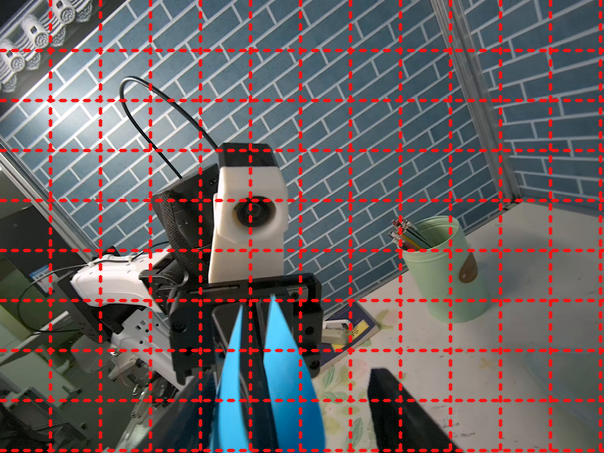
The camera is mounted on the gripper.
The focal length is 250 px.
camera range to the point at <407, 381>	17.2 inches
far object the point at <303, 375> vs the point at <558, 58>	the point at <558, 58>
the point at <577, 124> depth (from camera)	19.8 inches
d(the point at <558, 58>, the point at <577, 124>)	4.6 inches
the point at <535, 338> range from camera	15.7 inches
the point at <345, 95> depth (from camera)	24.4 inches
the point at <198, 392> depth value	3.0 inches
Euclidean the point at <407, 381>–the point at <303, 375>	17.4 inches
